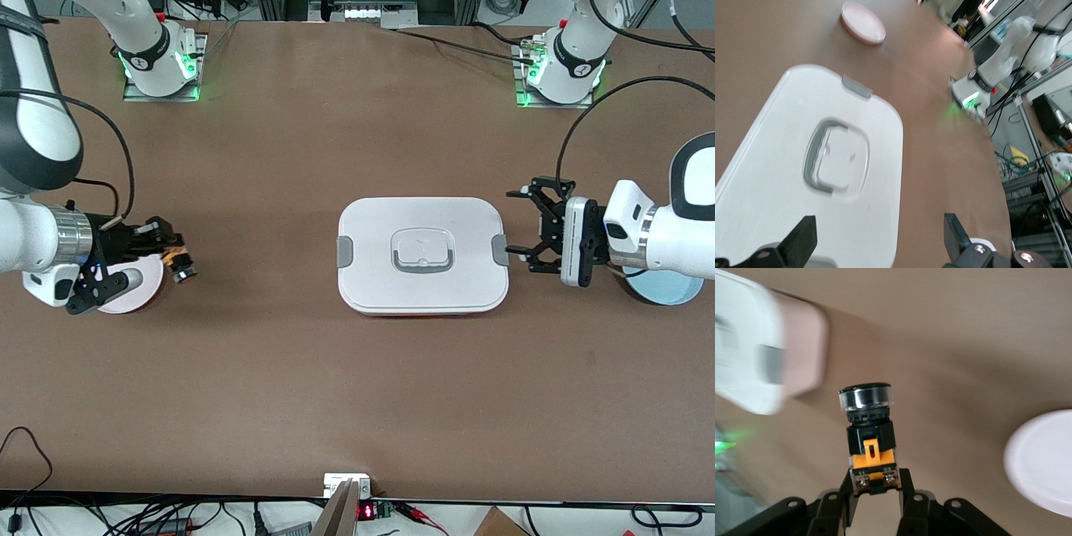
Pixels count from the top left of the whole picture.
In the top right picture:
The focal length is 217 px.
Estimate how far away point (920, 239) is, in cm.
53.1
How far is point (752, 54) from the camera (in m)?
0.498
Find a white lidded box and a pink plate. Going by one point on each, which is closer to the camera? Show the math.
White lidded box: pixel (871, 185), depth ≈ 34.8 cm
Pink plate: pixel (863, 22), depth ≈ 82.8 cm
Comparison: 34.8 < 82.8
Closer: white lidded box
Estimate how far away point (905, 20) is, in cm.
111.4
